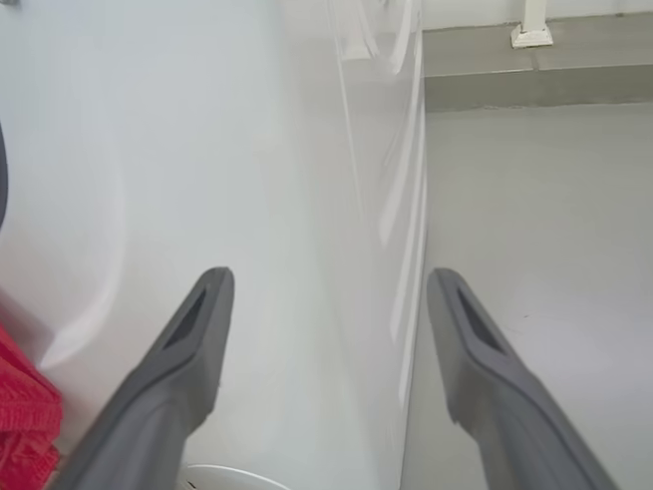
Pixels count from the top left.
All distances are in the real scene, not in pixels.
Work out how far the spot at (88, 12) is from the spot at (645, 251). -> Around 72.4 centimeters, point to point.
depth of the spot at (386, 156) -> Somewhere near 32.8 centimeters.
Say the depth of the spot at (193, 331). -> About 8.7 centimeters.
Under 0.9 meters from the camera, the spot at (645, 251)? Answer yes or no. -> Yes.
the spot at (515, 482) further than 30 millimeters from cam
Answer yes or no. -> Yes.
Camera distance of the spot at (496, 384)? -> That's 7.5 centimeters.
